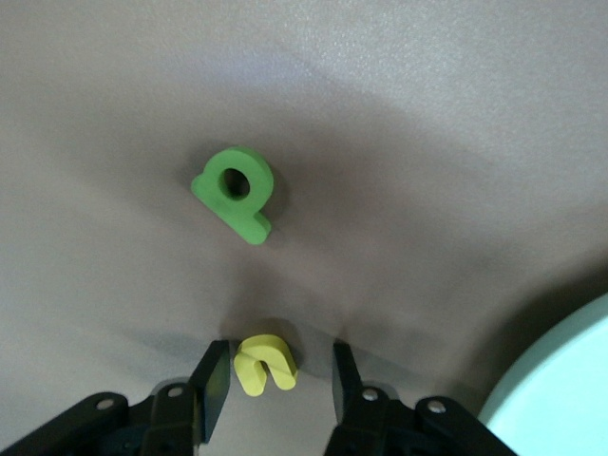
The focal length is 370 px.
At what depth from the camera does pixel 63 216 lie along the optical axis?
0.144 meters

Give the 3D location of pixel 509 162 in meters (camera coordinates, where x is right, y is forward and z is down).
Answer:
(0.069, 0.125, -0.023)

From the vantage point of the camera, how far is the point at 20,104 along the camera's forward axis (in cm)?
13.1

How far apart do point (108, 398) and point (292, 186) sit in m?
0.090

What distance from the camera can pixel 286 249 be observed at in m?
0.141

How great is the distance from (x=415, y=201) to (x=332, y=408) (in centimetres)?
10.0

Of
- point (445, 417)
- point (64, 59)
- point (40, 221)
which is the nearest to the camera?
point (445, 417)

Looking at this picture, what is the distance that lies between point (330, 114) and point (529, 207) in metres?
0.077

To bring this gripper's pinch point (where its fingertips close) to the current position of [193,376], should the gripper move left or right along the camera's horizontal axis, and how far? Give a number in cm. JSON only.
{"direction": "left", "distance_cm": 2.9}

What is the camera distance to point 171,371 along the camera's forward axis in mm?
165

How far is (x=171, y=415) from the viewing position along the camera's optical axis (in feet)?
0.343

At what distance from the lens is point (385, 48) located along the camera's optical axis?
117mm

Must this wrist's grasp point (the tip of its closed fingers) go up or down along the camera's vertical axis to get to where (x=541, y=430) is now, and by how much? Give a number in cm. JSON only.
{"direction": "down", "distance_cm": 2.4}

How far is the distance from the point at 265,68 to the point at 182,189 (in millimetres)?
53

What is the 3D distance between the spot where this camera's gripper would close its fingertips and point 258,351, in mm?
20

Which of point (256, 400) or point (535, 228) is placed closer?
point (535, 228)

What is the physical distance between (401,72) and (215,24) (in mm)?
62

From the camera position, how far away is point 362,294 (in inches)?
5.70

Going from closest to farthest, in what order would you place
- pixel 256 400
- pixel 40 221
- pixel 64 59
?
pixel 64 59 → pixel 40 221 → pixel 256 400

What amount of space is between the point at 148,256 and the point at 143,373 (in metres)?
0.059

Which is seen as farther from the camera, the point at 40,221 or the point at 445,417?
the point at 40,221

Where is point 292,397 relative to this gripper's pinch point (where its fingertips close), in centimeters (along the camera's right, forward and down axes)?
(0.4, 0.0, 1.6)

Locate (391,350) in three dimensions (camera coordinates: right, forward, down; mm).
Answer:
(35, 152, 50)

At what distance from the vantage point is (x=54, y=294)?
6.16 inches

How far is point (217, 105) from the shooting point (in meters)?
0.126

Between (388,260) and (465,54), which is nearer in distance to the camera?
(465,54)

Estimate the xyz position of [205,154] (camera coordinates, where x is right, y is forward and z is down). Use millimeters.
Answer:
(-36, 132, -27)
